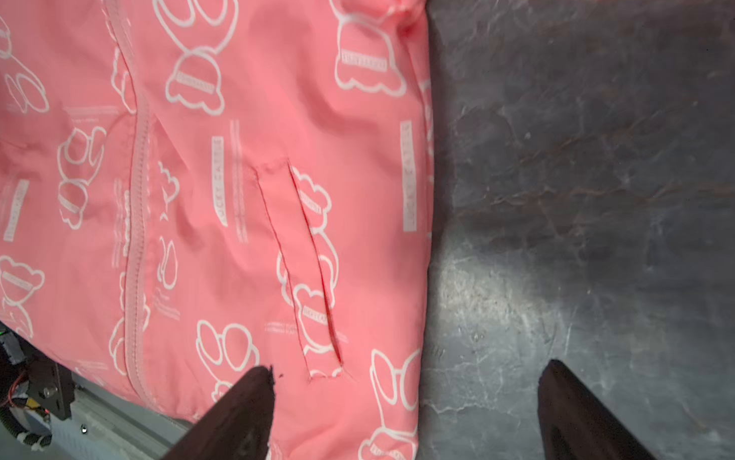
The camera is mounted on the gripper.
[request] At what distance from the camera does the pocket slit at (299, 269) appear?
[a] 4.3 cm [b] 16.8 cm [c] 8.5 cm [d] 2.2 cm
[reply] [b]
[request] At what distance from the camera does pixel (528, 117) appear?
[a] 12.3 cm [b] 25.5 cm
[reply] [a]
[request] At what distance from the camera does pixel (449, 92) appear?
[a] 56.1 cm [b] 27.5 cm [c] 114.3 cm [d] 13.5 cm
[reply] [d]
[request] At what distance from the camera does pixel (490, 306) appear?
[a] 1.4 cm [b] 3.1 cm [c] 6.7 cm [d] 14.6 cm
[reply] [d]
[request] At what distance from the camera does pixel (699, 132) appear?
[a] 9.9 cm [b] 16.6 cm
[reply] [a]
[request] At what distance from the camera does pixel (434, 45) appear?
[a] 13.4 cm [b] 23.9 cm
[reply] [a]
